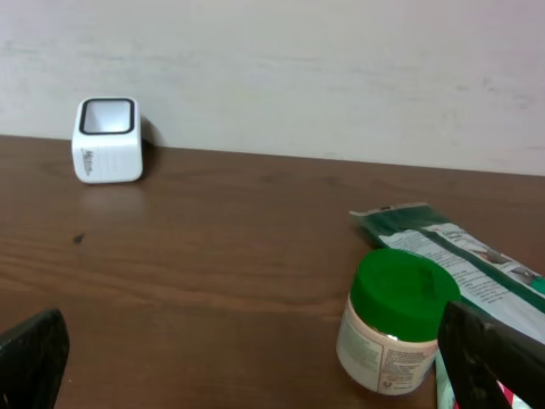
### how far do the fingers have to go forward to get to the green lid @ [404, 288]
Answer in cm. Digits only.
12.1

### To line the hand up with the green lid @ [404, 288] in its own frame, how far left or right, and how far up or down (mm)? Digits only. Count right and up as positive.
[101, -76]

